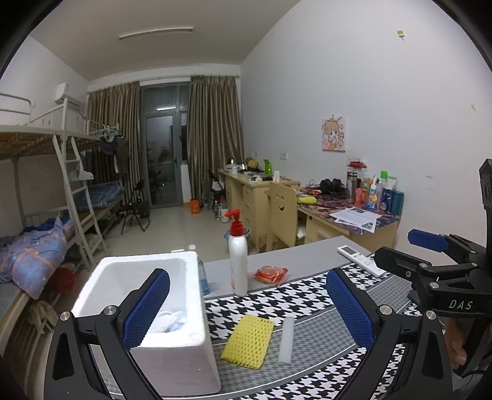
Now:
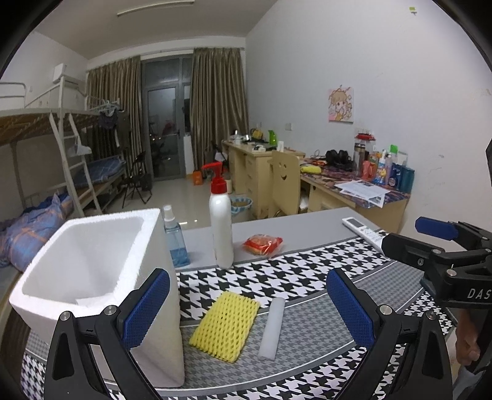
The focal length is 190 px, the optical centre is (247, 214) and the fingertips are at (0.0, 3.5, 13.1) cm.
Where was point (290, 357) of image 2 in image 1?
[302, 361]
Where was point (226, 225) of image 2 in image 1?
[243, 261]
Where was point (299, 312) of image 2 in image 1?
[306, 327]
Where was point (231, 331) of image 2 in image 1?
[254, 345]
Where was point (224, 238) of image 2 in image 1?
[242, 272]
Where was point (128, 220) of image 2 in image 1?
[169, 260]
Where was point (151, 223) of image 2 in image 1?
[193, 265]
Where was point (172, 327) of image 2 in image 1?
[206, 346]
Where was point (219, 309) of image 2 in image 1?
[242, 328]
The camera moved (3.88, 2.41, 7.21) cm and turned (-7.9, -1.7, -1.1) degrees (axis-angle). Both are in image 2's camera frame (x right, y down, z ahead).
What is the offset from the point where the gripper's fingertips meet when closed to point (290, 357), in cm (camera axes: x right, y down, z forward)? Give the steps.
Match in image 1: (302, 361)
Lens distortion: too large to triangulate
Depth: about 19.4 cm
Right of the camera: about 5.6 cm
Down from the camera: about 18.9 cm
Offset = (right, down, depth) - fingertips = (5.6, 18.9, 19.4) - (0.0, 3.5, 13.1) = (5.6, 15.4, 6.3) cm
Between the fingers? no
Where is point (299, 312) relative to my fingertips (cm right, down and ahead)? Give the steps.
Match in image 1: (306, 327)
Lens distortion: too large to triangulate
Depth: about 26.4 cm
Right of the camera: about 8.1 cm
Down from the camera: about 15.5 cm
Offset = (right, down, depth) - fingertips = (8.1, 15.5, 26.4) - (0.0, 3.5, 13.1) = (8.1, 12.0, 13.3) cm
Between the fingers? no
